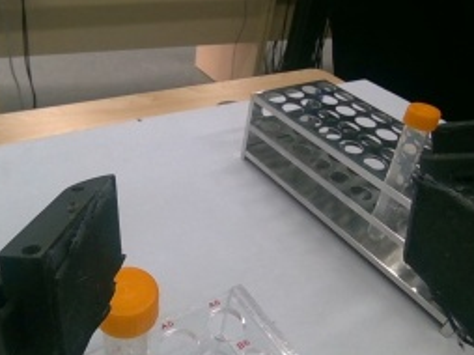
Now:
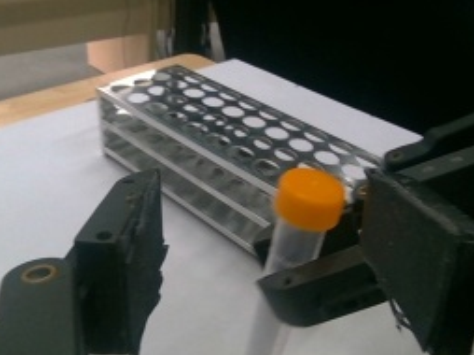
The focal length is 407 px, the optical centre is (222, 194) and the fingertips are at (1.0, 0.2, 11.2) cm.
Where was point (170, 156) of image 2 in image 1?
[316, 168]
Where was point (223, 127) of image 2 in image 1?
[377, 149]
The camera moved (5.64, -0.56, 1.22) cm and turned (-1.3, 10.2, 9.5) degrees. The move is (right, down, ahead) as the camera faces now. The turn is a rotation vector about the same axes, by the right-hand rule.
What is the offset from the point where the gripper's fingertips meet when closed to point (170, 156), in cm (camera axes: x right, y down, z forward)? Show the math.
Match in image 1: (316, 168)
Lens distortion: small
With the camera's turn undone = (316, 168) rotated by (1.3, -10.2, -9.5) degrees = (236, 151)
Disparity in x = 236 − 170 = 66 px
Pixels from centre = 236 − 222 = 14 px
Depth = (focal length × move right − pixels from centre × move ahead) ÷ disparity = (407 × 5.64 − 14 × 1.22) ÷ 66 = (2295.48 − 17.08) ÷ 66 = 2278.4 ÷ 66 = 34.5 cm
Right of the camera = (x − centre x) × depth ÷ focal length = (170 − 222) × 34.5 ÷ 407 = -4.4 cm
Down from the camera = (y − centre y) × depth ÷ focal length = (156 − 194) × 34.5 ÷ 407 = -3.2 cm
Offset = (right, down, depth) − fingertips = (-4.4, -3.2, 34.5) − (1.0, 0.2, 11.2) = (-5.4, -3.4, 23.3) cm
If I closed now, would that point be between the fingertips? no
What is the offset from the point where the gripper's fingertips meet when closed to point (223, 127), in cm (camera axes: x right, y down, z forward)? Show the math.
Match in image 1: (377, 149)
Lens distortion: small
With the camera's turn undone = (377, 149) rotated by (1.3, -10.2, -9.5) degrees = (290, 124)
Disparity in x = 290 − 223 = 67 px
Pixels from centre = 290 − 222 = 68 px
Depth = (focal length × move right − pixels from centre × move ahead) ÷ disparity = (407 × 5.64 − 68 × 1.22) ÷ 67 = (2295.48 − 82.96) ÷ 67 = 2212.52 ÷ 67 = 33.0 cm
Right of the camera = (x − centre x) × depth ÷ focal length = (223 − 222) × 33.0 ÷ 407 = 0.1 cm
Down from the camera = (y − centre y) × depth ÷ focal length = (127 − 194) × 33.0 ÷ 407 = -5.4 cm
Offset = (right, down, depth) − fingertips = (0.1, -5.4, 33.0) − (1.0, 0.2, 11.2) = (-0.9, -5.6, 21.8) cm
If I closed now, would that point be between the fingertips? no
